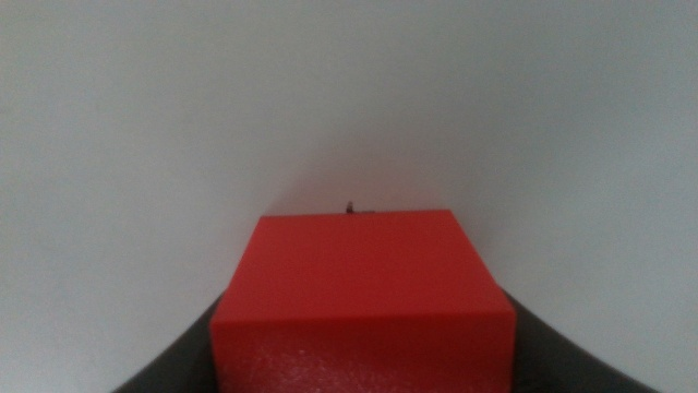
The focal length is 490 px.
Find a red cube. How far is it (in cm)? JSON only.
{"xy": [363, 300], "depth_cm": 8.8}
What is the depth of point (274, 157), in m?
0.12
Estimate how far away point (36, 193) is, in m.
0.12
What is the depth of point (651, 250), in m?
0.14
